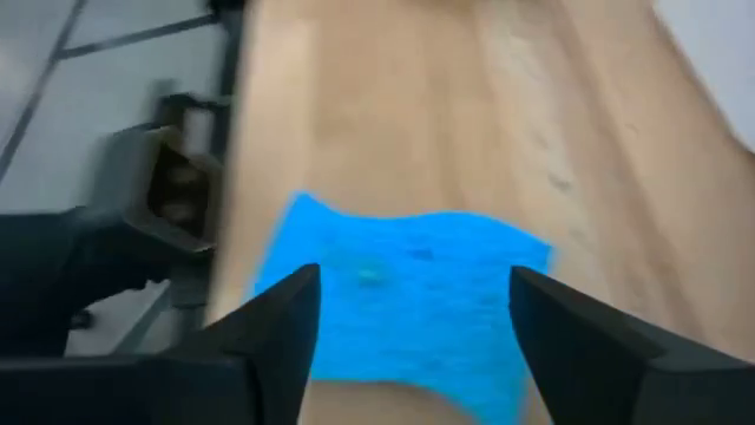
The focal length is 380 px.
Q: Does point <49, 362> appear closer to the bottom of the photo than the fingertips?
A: yes
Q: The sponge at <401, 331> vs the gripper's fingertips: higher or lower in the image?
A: lower
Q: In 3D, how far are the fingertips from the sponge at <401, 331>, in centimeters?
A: 4.3 cm
